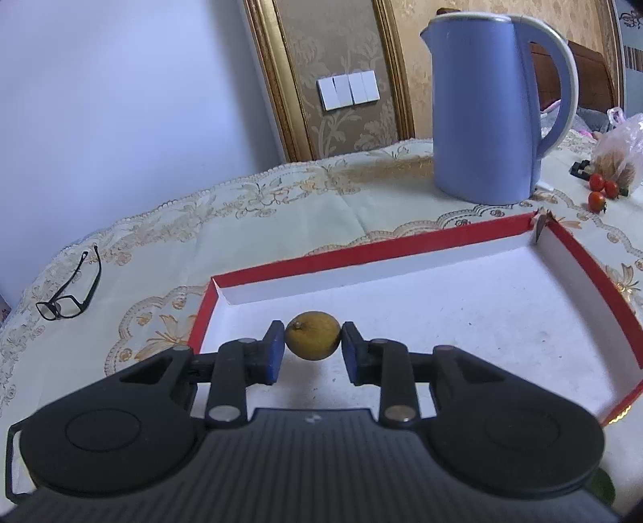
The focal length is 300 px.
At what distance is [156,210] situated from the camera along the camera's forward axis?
0.542 meters

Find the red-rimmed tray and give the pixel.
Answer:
[583, 258]

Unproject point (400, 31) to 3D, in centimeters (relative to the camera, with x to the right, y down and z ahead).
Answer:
(27.0, -68.8, 70.7)

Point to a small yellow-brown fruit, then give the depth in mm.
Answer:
(314,336), 137 mm

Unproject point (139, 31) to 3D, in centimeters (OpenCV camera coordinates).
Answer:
(-46.6, -59.9, 53.2)

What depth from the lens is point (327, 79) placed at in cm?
69.1

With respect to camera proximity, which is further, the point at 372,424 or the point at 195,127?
the point at 195,127

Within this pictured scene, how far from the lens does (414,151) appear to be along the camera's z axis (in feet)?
1.636

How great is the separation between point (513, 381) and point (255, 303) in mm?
220

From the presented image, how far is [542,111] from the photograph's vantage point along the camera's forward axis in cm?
84.1

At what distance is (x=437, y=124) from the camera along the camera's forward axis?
32.9 centimetres

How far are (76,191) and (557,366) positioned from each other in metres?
1.053

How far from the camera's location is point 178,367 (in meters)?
0.080

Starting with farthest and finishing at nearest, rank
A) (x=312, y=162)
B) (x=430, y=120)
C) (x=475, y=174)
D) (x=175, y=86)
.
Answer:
(x=430, y=120), (x=175, y=86), (x=312, y=162), (x=475, y=174)

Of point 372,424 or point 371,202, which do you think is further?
point 371,202

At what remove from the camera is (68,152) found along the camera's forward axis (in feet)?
2.014

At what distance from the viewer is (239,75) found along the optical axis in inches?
27.46

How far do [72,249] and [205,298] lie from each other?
544mm

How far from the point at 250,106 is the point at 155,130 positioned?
0.899 feet
